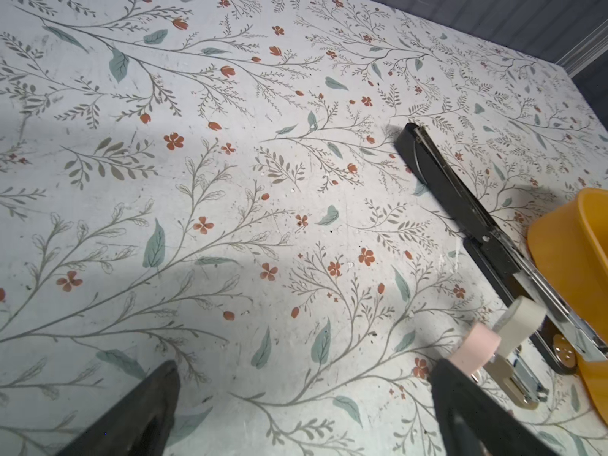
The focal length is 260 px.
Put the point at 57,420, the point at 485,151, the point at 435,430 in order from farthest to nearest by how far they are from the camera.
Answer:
1. the point at 485,151
2. the point at 435,430
3. the point at 57,420

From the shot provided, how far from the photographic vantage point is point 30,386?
0.141 meters

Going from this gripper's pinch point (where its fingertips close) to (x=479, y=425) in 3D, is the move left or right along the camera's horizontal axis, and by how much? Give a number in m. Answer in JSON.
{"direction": "right", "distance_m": 0.048}

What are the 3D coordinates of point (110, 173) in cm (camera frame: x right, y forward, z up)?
(-14.9, 19.7, 3.9)

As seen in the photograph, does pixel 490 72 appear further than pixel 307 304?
Yes

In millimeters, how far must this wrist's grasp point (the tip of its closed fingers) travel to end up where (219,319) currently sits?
107

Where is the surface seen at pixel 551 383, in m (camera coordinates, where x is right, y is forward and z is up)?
(0.242, 0.249, -0.142)

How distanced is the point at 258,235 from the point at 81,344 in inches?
5.05

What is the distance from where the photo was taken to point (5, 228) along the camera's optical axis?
164mm

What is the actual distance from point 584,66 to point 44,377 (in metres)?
1.059

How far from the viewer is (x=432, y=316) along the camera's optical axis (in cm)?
23.6

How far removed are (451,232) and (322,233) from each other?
0.155 meters

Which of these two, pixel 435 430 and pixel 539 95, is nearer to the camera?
pixel 435 430

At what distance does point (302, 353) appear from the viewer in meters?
0.190

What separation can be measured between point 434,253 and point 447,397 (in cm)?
20.4

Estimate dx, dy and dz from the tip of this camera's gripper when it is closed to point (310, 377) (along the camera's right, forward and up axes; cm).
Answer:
(0.5, 9.1, -5.0)

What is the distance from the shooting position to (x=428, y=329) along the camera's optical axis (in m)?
0.230

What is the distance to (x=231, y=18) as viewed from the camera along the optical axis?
1.018ft

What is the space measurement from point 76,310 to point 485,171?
1.483 feet

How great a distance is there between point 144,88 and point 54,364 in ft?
0.696

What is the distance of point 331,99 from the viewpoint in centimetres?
31.0

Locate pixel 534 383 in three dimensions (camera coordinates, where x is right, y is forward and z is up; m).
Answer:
(0.201, 0.222, -0.127)

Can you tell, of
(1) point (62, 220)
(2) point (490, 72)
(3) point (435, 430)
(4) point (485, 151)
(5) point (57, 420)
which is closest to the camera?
(5) point (57, 420)

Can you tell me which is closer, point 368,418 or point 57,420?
point 57,420

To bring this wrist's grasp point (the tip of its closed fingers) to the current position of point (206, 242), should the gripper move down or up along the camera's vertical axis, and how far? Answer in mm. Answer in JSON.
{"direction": "up", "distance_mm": 40}

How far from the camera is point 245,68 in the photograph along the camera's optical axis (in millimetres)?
285

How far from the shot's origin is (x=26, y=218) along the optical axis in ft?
0.558
